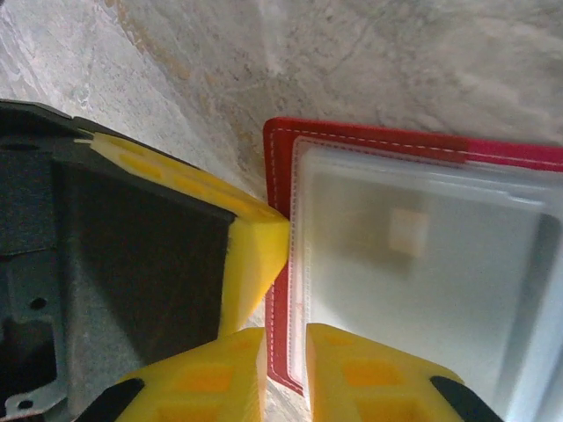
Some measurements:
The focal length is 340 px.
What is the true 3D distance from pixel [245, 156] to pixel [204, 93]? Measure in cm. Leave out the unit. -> 2.8
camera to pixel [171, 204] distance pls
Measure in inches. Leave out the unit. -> 2.7
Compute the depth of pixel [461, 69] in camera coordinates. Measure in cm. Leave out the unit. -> 7.1
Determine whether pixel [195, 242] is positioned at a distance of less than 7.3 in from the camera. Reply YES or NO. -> YES
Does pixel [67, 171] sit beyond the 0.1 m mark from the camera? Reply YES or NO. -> NO
